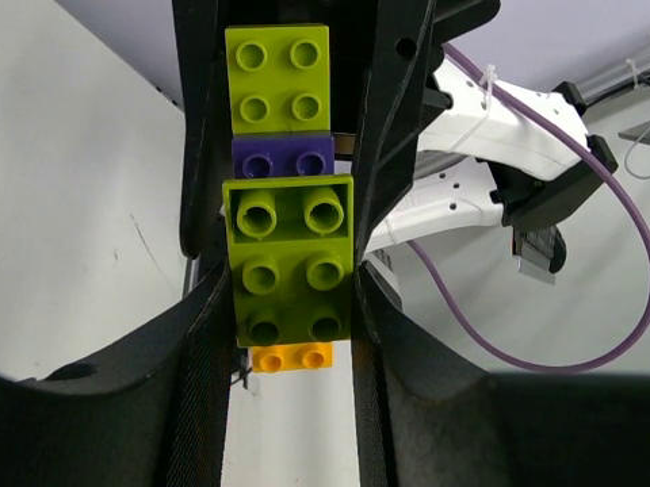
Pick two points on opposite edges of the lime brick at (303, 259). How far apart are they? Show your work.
Real size ≈ 3.0 cm
Edge pixels: (229, 264), (351, 257)
Size in pixels = √((351 - 229)² + (264 - 257)²) = 122 px
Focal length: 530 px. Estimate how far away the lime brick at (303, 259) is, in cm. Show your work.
Distance from the camera = focal length · real size / size in pixels = 530 · 3.0 / 122 = 13.0 cm
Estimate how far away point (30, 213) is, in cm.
45.8
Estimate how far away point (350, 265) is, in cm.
13.1
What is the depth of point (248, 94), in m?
0.130
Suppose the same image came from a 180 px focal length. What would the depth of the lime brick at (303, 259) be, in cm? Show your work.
Distance from the camera = focal length · real size / size in pixels = 180 · 3.0 / 122 = 4.4 cm
